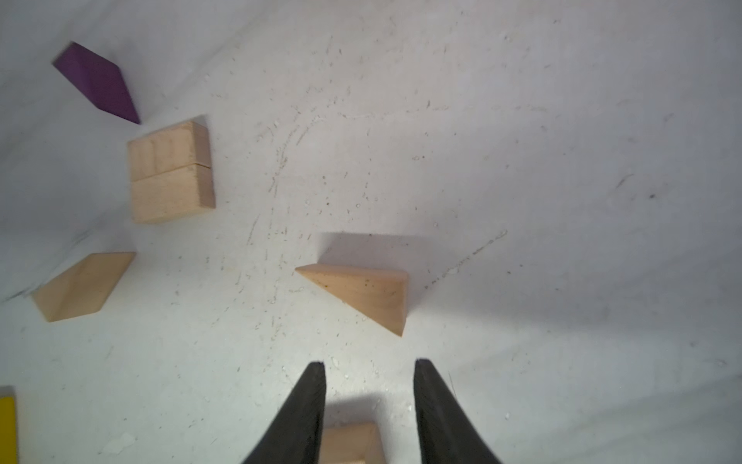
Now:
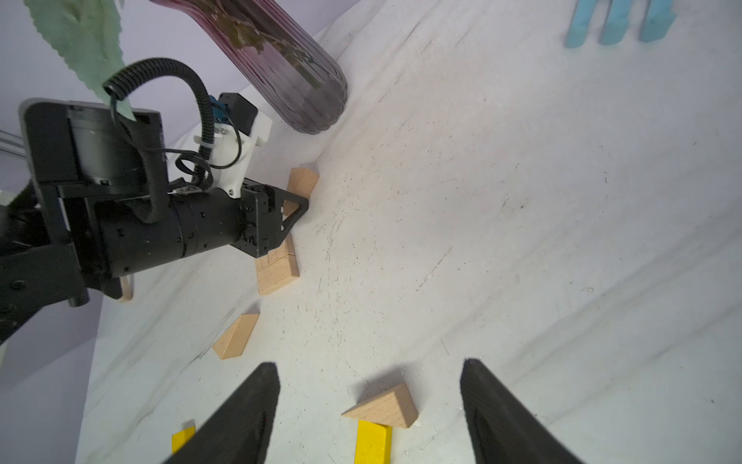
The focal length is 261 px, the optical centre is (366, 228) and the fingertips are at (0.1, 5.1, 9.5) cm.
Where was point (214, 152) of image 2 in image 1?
out of view
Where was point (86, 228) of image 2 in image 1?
out of view
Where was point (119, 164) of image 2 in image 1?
out of view
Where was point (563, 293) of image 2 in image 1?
[675, 356]
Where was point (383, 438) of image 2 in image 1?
out of view
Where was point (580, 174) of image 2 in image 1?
out of view
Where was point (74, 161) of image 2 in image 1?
out of view
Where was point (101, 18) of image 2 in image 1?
out of view
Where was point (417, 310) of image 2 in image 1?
[420, 319]
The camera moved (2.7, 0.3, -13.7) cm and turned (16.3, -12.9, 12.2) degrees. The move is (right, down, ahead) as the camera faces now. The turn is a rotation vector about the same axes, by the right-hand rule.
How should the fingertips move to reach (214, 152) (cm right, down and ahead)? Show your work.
Match in image 1: out of view, so can't triangulate
Estimated depth: about 25.2 cm
Right of the camera: about -14.7 cm
Down from the camera: about -6.8 cm
From the fingertips = (right, down, depth) - fingertips = (-14.7, -6.8, 25.2) - (0.1, 5.1, 9.5) = (-14.8, -11.9, 15.7) cm
Between the fingers? no
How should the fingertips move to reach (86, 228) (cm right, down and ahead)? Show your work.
Match in image 1: out of view, so can't triangulate
Estimated depth: about 19.1 cm
Right of the camera = (x - centre x) * depth / focal length = (86 - 366) * 19.1 / 261 = -20.5 cm
Down from the camera = (y - centre y) * depth / focal length = (228 - 228) * 19.1 / 261 = 0.0 cm
From the fingertips = (right, down, depth) - fingertips = (-20.5, 0.0, 19.1) - (0.1, 5.1, 9.5) = (-20.6, -5.1, 9.6) cm
Between the fingers? no
